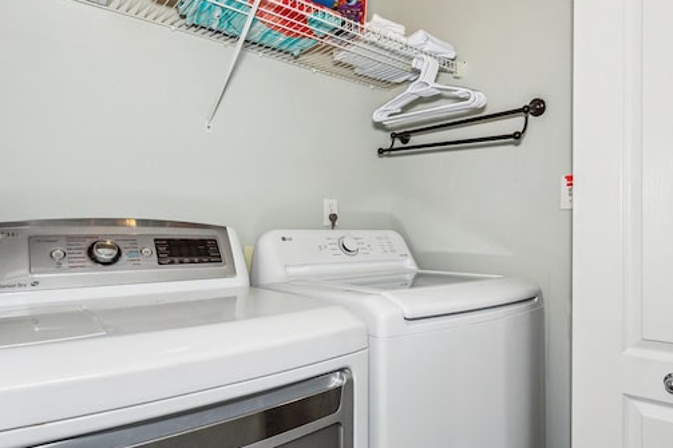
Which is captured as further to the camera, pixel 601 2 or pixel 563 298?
pixel 563 298

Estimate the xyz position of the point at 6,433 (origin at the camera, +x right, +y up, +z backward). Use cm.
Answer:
(-42, -27, -55)

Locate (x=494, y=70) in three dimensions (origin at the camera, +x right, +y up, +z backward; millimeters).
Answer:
(592, 577, -1689)

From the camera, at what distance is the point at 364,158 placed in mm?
2036

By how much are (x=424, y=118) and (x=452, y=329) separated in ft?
3.32

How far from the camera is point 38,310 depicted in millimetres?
929

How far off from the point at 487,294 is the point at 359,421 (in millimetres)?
495

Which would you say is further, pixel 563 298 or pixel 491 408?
pixel 563 298

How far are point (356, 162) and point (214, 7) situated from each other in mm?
888

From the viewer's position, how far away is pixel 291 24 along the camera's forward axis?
56.6 inches

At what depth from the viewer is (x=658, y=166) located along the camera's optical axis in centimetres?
101

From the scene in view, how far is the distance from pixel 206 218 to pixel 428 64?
1.00 m

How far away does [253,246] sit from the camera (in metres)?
1.64

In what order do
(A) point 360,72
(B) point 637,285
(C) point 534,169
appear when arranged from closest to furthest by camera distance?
(B) point 637,285 → (C) point 534,169 → (A) point 360,72

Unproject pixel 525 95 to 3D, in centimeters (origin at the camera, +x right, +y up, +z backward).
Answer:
(67, 46, -160)

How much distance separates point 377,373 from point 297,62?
4.19 feet

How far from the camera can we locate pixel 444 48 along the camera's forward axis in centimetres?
172

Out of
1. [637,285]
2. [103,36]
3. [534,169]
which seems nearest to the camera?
[637,285]

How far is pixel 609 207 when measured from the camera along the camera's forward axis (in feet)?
3.54

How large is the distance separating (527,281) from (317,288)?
2.33 ft

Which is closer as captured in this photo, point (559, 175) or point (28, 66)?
point (28, 66)

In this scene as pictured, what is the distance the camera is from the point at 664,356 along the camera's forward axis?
3.30 ft

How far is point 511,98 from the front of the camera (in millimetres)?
1639
